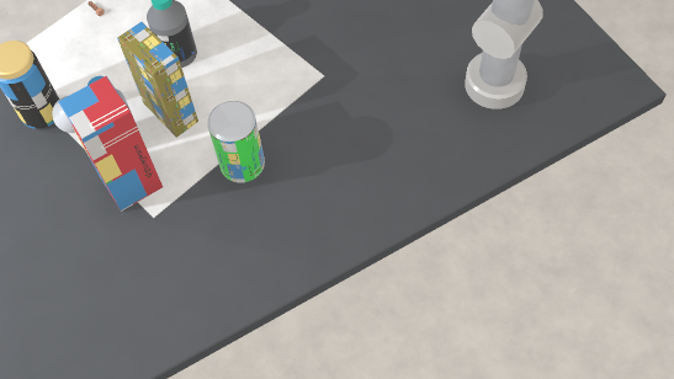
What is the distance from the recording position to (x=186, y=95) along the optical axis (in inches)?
49.20

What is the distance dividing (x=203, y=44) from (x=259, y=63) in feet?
0.328

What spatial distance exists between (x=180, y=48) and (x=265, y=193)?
273 millimetres

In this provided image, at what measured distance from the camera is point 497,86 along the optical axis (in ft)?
4.230

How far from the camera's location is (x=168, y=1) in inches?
49.60

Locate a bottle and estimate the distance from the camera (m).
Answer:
(171, 26), 1.284 m

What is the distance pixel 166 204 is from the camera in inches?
49.25

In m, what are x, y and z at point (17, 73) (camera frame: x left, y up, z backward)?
(0.447, 0.163, -1.201)

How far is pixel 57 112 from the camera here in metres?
1.275

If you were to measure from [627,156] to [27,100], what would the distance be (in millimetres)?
1334

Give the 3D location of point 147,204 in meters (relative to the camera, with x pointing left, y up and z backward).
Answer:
(0.275, -0.022, -1.252)

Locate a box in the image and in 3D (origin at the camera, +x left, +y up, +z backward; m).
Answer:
(159, 78), at (0.243, 0.152, -1.178)

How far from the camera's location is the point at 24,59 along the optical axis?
1206 mm

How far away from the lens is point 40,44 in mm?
1402

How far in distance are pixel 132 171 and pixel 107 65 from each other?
26.8 centimetres

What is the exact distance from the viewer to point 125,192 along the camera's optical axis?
121.7 cm
